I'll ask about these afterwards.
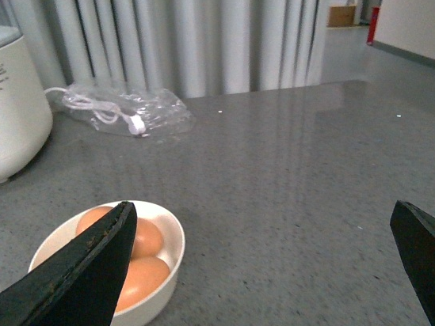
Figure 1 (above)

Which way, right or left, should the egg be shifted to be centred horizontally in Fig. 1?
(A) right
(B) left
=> (A) right
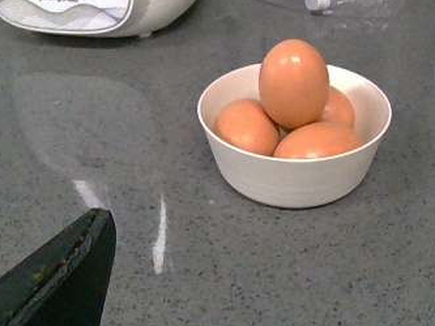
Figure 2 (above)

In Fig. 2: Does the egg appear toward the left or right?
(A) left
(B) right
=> (B) right
